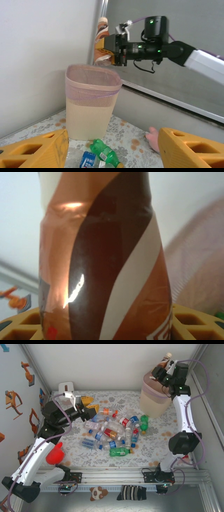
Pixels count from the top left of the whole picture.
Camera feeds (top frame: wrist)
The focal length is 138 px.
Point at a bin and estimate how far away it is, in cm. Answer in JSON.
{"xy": [91, 105], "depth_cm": 56.1}
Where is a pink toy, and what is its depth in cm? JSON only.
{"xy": [154, 138], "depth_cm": 65.9}
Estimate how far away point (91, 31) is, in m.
0.893
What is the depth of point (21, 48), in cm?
55.4
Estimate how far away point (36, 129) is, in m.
0.651
